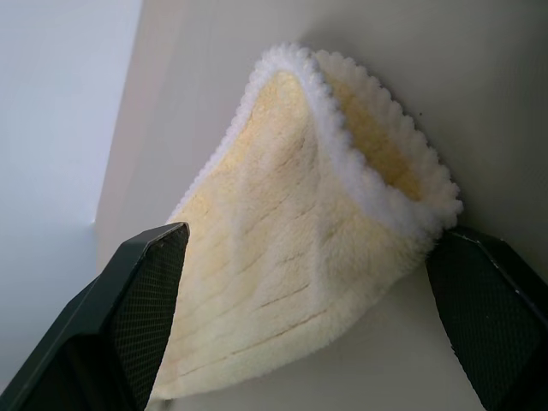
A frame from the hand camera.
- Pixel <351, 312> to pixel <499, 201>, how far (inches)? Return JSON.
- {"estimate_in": 1.8}
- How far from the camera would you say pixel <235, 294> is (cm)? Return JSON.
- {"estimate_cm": 15.3}
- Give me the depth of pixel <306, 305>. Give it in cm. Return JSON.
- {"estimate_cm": 9.8}
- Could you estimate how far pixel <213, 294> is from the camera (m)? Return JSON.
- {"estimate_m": 0.174}
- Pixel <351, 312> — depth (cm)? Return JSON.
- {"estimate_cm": 8.7}
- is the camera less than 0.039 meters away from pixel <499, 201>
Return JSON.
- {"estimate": false}
